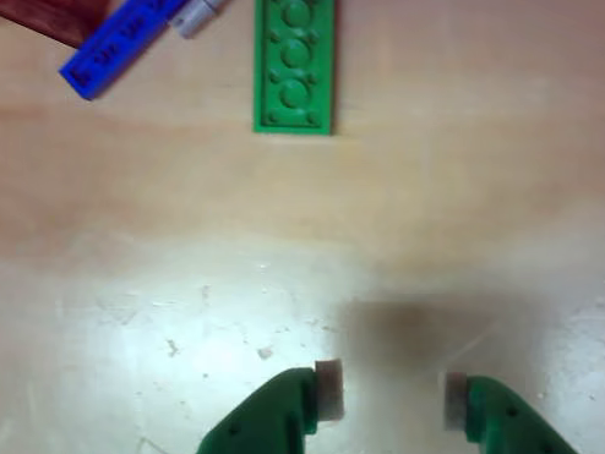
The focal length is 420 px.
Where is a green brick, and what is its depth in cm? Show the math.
Position in the image: (277, 65)
Endpoints: (254, 56), (333, 58)
Apparent size = √((333 - 254)² + (58 - 56)²) = 79 px
Real size ≈ 2.5 cm
Depth = focal length × real size / apparent size = 420 × 2.5 / 79 = 13.3 cm
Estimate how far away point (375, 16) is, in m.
0.138
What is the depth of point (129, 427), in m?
0.154
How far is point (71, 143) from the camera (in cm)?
14.7
